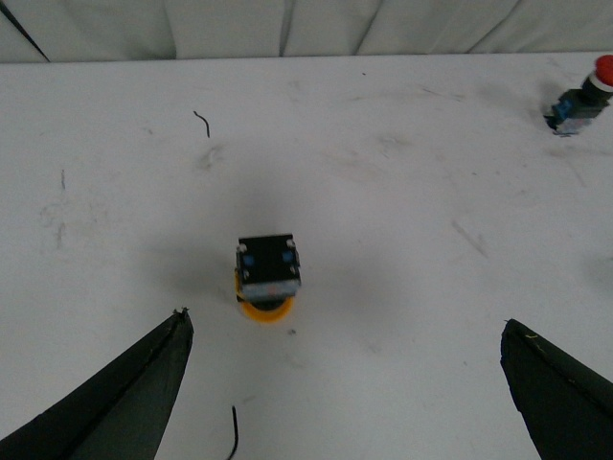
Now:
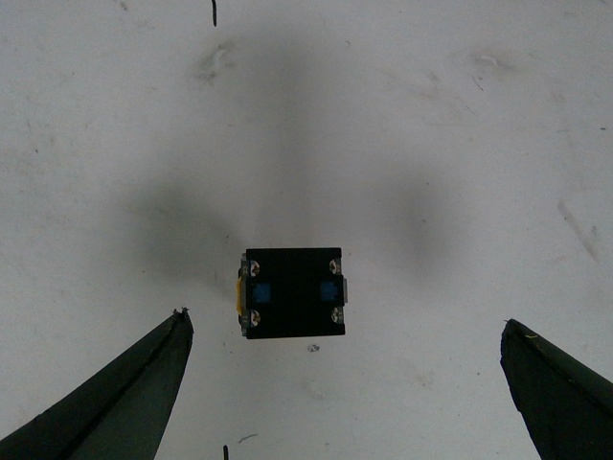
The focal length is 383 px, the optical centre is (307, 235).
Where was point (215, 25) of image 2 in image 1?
[208, 137]
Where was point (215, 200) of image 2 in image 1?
[215, 241]
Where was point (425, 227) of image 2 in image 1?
[361, 245]
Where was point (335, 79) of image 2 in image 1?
[289, 160]
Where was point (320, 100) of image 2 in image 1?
[280, 174]
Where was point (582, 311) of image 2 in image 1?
[483, 292]
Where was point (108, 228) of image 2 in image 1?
[144, 264]
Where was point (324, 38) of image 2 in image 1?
[279, 138]
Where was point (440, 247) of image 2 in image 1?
[373, 257]
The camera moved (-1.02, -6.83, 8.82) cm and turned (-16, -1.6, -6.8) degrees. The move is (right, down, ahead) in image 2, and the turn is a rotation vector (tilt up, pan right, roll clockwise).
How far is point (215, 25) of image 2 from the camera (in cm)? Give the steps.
In image 1: (208, 137)
Lens distortion: small
Corrected for the turn = (208, 137) rotated by (16, 1.6, 6.8) degrees = (228, 0)
Disparity in y = 0 - 25 = -25 px
Pixels from centre = 0 - 235 = -235 px
Depth = (focal length × move down - pixels from centre × move ahead) / disparity = (383 × (-6.83) - (-235) × 8.82) / (-25) = (-2615.89 - (-2072.7)) / (-25) = -543.19 / (-25) = 21.7 cm
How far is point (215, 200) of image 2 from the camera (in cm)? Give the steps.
In image 1: (215, 241)
Lens distortion: small
Corrected for the turn = (215, 241) rotated by (16, 1.6, 6.8) degrees = (229, 121)
Disparity in y = 121 - 200 = -79 px
Pixels from centre = 121 - 235 = -114 px
Depth = (focal length × move down - pixels from centre × move ahead) / disparity = (383 × (-6.83) - (-114) × 8.82) / (-79) = (-2615.89 - (-1005.48)) / (-79) = -1610.41 / (-79) = 20.4 cm
